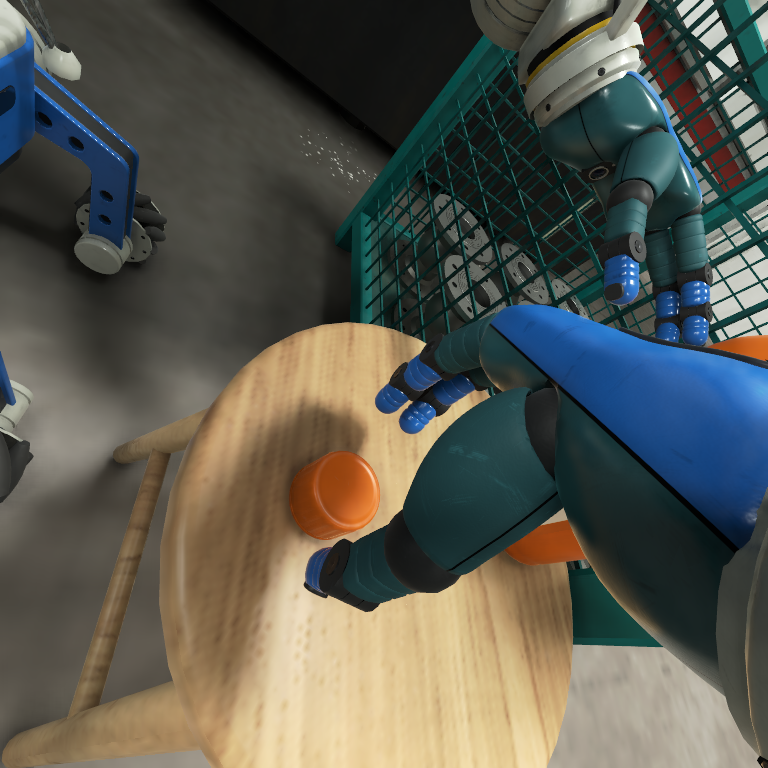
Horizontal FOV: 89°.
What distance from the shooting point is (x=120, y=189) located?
506 mm

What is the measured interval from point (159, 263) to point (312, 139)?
76.9 centimetres

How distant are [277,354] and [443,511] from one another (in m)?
0.16

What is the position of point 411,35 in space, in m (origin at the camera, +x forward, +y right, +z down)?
(1.155, 0.082, -1.039)

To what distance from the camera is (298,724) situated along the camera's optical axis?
152 millimetres

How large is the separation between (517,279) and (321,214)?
557 mm

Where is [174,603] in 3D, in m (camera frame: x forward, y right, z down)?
(0.147, -0.080, 0.083)

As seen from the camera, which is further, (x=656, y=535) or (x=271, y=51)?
(x=271, y=51)

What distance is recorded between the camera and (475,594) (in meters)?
0.24

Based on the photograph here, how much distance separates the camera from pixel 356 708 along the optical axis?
0.551ft

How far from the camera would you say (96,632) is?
1.104 ft

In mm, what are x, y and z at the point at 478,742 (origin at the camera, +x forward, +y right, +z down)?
(195, 48, 181)

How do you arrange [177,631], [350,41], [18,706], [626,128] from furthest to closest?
[350,41], [18,706], [626,128], [177,631]

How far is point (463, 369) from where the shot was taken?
16.1 centimetres

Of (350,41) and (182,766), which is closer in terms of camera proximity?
(182,766)

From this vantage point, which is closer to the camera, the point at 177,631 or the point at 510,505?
the point at 510,505

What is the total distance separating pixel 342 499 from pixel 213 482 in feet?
0.19

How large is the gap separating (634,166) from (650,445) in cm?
22.9

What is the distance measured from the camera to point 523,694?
22.5cm

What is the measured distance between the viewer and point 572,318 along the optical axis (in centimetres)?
10.3

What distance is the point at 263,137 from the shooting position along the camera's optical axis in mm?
1063

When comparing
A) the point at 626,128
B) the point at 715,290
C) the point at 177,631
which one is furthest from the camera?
the point at 715,290

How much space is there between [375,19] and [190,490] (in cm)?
146.1
